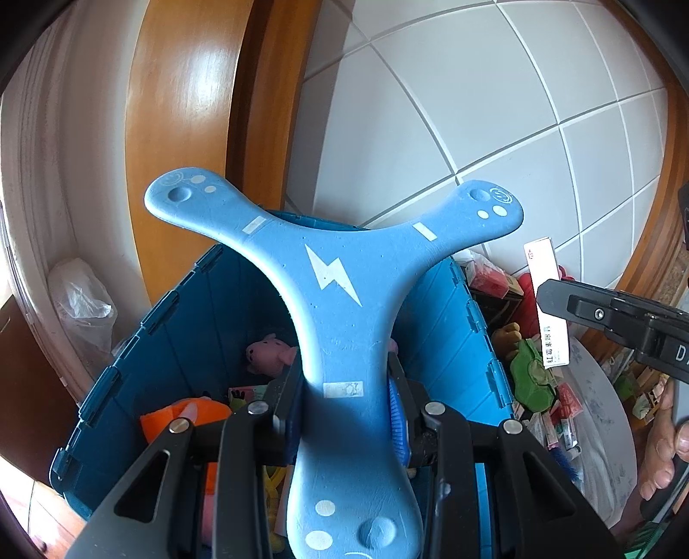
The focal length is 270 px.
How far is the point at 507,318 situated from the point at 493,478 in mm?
838

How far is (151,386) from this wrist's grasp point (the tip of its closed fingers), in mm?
221

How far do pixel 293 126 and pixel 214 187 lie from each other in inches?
17.75

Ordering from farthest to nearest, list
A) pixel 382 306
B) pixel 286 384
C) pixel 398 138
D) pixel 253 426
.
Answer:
pixel 398 138 > pixel 382 306 > pixel 286 384 > pixel 253 426

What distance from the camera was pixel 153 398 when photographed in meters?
0.21

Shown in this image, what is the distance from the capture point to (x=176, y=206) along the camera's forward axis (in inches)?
5.02

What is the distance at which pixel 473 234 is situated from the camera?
14.0 centimetres

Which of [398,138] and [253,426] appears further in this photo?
[398,138]

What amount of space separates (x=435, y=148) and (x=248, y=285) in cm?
55.1

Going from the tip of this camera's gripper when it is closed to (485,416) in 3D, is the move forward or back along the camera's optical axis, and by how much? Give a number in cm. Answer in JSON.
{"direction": "forward", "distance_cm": 11.1}

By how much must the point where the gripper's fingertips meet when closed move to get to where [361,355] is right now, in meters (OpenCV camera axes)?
(0.007, -0.009, -0.027)

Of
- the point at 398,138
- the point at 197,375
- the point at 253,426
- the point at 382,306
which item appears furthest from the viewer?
the point at 398,138

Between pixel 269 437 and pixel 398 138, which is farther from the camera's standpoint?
pixel 398 138

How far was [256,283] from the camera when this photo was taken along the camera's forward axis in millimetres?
499

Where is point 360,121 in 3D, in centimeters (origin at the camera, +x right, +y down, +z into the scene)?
(4.0, -41.0, 54.3)

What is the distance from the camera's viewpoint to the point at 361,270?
123mm

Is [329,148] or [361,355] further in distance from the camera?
[329,148]

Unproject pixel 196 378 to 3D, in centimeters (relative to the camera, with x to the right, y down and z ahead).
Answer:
(-19.8, 11.8, 30.1)

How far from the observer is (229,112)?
1.293ft

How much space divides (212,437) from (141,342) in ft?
0.66

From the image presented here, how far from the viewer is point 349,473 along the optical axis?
8.2cm

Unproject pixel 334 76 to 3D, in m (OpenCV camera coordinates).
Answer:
(-0.021, -0.508, 0.471)

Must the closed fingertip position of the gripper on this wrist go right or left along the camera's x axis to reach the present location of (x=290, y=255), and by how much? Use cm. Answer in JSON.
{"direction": "left", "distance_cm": 2.6}

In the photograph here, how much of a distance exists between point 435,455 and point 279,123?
578 mm

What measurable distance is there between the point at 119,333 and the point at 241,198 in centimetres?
132.1

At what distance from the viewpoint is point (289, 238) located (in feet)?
0.42

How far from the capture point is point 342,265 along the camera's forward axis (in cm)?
12.3
